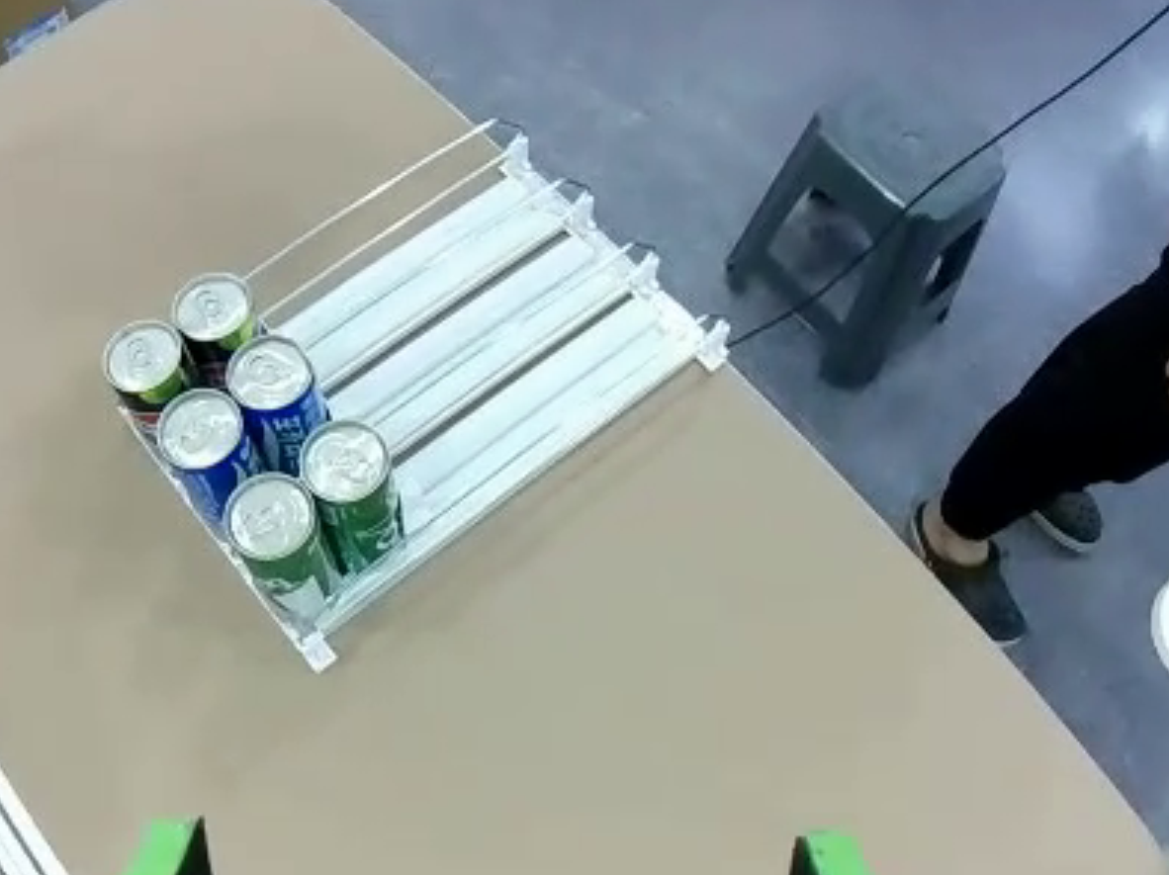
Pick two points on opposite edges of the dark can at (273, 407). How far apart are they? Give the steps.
Actual size ≈ 4.5 cm
Opposite edges: (247, 421), (316, 387)
Size in pixels = √((316 − 247)² + (421 − 387)²) = 77 px
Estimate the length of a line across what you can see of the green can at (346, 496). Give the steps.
Actual size ≈ 4.5 cm
Opposite edges: (319, 507), (394, 478)
Size in pixels = √((394 − 319)² + (507 − 478)²) = 80 px
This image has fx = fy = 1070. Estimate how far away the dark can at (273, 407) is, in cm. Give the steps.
Distance from the camera = focal length × actual size ÷ size in pixels = 1070 × 4.5 ÷ 77 = 62.5 cm
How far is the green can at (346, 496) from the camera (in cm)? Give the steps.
Distance from the camera = focal length × actual size ÷ size in pixels = 1070 × 4.5 ÷ 80 = 60.2 cm
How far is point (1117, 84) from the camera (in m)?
2.06
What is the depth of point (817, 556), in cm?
72.6
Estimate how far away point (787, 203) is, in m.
1.61
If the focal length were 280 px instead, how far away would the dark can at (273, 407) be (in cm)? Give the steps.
Distance from the camera = focal length × actual size ÷ size in pixels = 280 × 4.5 ÷ 77 = 16.4 cm
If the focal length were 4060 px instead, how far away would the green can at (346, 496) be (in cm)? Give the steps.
Distance from the camera = focal length × actual size ÷ size in pixels = 4060 × 4.5 ÷ 80 = 228.4 cm
